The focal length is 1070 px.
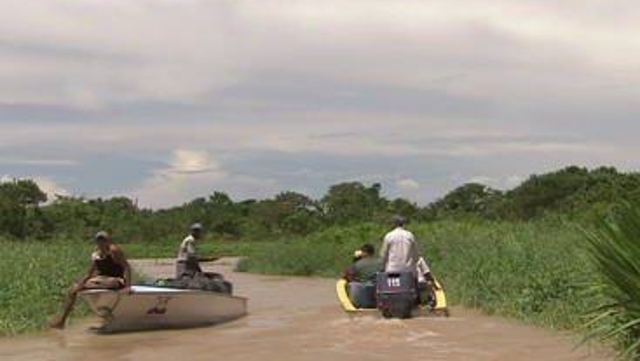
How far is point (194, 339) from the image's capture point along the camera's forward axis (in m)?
15.0

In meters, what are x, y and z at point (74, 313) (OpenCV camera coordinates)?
(-4.29, 2.31, 18.74)

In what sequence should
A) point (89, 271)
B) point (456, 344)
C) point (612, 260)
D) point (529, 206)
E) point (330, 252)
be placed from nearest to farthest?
1. point (612, 260)
2. point (456, 344)
3. point (89, 271)
4. point (330, 252)
5. point (529, 206)

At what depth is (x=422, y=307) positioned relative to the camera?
52.9 ft

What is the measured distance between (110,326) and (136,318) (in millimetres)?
395

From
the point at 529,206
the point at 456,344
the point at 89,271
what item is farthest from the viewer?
the point at 529,206

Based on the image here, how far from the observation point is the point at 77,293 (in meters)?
15.8

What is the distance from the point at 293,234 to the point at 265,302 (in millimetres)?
34150

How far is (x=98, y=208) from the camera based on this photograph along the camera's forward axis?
182ft

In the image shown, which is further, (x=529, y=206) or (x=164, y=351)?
(x=529, y=206)

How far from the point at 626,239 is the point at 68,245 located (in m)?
19.3

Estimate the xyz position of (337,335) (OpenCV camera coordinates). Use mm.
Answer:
(234, 2079, 14337)

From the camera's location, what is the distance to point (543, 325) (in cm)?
1488

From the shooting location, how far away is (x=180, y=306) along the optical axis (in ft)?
53.4

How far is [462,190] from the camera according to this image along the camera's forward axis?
61301mm

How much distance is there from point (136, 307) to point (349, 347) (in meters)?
4.05

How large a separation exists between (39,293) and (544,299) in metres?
8.46

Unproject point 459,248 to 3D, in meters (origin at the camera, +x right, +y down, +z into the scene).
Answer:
(3.16, 1.54, 24.11)

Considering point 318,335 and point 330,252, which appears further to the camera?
point 330,252

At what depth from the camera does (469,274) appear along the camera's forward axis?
1969 centimetres

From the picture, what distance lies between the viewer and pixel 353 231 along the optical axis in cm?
4411

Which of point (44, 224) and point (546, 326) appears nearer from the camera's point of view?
point (546, 326)

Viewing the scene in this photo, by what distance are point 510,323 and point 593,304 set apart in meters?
3.41
